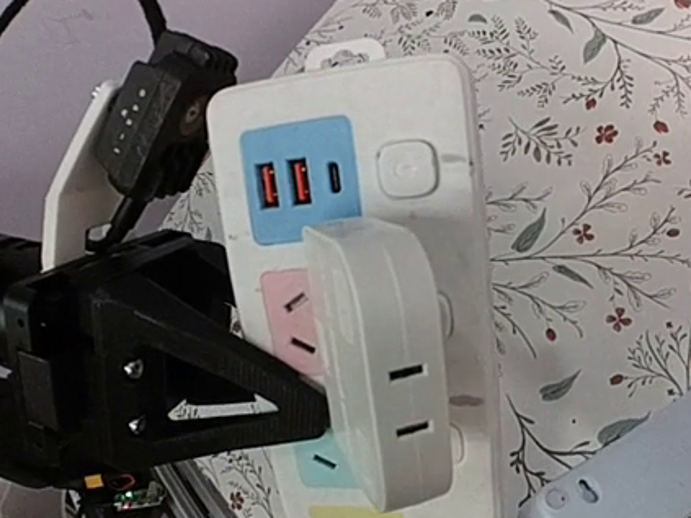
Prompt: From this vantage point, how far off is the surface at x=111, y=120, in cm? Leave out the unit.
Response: 16.7

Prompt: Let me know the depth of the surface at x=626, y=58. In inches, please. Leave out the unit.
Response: 14.4

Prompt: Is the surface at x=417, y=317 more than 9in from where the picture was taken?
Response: No

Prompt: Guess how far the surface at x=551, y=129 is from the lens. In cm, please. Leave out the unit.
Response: 37.7

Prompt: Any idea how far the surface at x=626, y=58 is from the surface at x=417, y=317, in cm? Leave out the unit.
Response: 36.3

